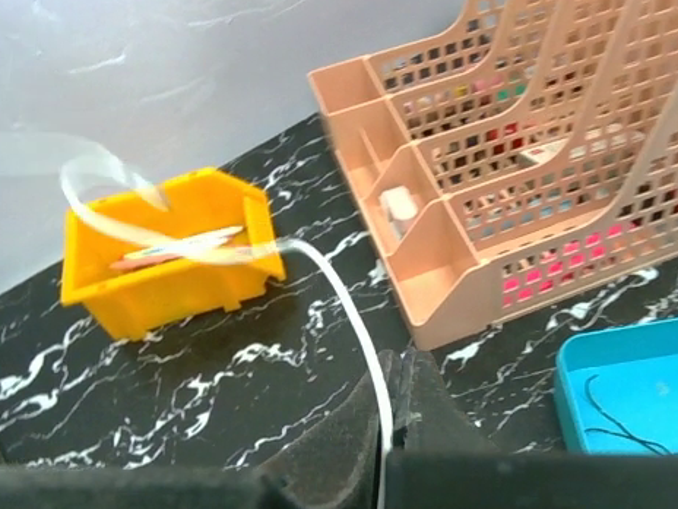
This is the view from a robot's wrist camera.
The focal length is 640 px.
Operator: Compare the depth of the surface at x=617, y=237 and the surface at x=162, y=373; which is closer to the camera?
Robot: surface at x=617, y=237
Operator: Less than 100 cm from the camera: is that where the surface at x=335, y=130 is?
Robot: yes
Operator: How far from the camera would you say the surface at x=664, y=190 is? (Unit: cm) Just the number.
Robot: 48.0
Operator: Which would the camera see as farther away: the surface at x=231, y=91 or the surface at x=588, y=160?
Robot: surface at x=231, y=91
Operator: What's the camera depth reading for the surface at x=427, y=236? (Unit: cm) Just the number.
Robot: 56.1
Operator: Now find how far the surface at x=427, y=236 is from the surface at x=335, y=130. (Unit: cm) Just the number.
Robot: 16.7
